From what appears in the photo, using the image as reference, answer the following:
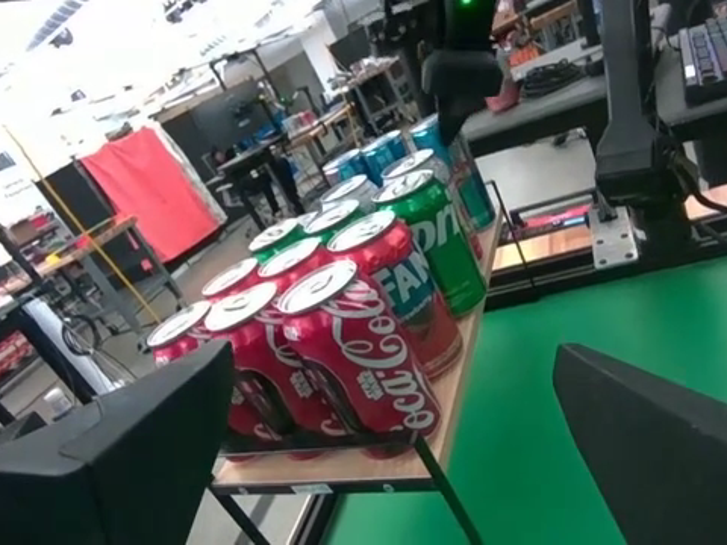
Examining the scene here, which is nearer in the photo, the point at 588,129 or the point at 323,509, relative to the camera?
the point at 323,509

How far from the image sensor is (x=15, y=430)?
206.1cm

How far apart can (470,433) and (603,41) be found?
0.454 m

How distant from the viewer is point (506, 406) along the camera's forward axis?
52.4 centimetres

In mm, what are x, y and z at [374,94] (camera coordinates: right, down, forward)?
(111, -1812, 5007)

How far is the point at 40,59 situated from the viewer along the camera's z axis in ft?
15.534

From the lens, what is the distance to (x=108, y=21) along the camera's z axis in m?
4.938

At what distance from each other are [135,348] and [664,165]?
411.8cm

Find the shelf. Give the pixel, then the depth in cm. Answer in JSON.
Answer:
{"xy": [315, 470], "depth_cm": 33.7}

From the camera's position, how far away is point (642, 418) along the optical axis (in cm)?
8.0

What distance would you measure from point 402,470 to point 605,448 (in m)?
0.233

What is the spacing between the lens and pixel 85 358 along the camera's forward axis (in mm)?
3214

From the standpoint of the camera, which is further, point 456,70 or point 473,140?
point 473,140

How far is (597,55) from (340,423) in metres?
0.985

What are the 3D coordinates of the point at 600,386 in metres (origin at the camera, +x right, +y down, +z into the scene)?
(0.044, 0.021, 0.091)

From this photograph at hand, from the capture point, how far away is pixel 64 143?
4.899m

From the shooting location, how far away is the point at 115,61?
5029 millimetres

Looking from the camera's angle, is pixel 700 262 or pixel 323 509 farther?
pixel 700 262
